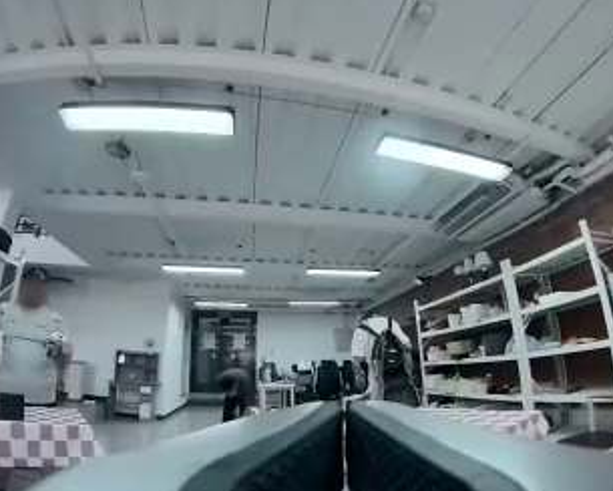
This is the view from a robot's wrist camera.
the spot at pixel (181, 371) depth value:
5.25 m
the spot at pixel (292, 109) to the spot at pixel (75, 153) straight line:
2.17 m
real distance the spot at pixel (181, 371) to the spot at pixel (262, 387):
1.56 m
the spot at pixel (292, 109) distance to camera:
2.23 m
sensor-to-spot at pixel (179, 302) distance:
5.43 m
